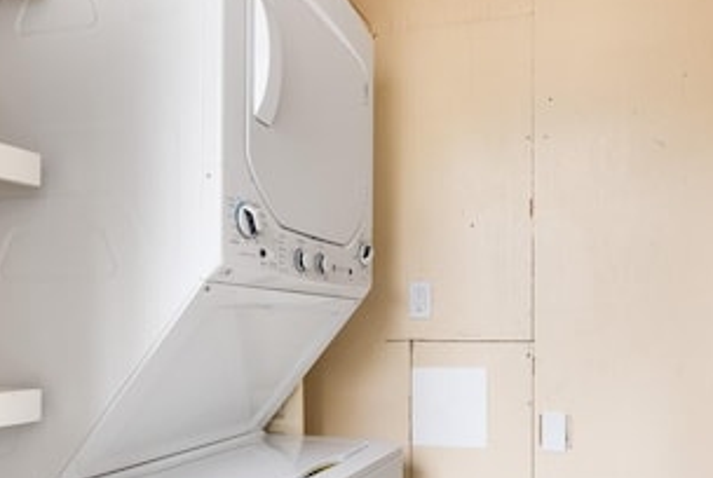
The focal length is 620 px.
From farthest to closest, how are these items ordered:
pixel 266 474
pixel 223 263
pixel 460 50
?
pixel 460 50 → pixel 266 474 → pixel 223 263

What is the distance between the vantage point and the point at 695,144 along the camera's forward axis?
1.68 metres

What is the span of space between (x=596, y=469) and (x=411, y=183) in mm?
1061

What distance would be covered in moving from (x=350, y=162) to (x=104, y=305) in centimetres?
65

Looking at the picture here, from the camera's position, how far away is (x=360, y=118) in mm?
1638

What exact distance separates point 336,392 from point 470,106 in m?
1.01

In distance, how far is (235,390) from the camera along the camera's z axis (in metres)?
1.46

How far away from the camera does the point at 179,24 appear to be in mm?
1177

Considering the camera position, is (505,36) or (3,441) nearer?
(3,441)

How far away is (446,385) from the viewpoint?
1.89 meters

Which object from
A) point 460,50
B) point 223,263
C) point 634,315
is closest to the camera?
point 223,263

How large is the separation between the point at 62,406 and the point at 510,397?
1172 millimetres

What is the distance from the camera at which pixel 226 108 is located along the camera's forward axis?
113cm

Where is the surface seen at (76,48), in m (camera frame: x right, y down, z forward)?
(-0.46, -0.32, 1.27)

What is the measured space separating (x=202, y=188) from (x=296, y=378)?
74 cm

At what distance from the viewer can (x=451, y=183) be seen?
6.49 ft

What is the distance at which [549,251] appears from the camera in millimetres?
1813

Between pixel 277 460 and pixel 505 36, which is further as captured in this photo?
pixel 505 36

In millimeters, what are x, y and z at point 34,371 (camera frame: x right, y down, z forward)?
(-551, 247, 1208)

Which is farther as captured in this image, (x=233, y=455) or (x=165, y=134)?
(x=233, y=455)

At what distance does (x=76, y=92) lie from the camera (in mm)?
1257

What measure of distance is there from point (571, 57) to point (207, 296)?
134 cm

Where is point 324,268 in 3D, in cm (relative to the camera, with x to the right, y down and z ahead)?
(-6, 7, 139)
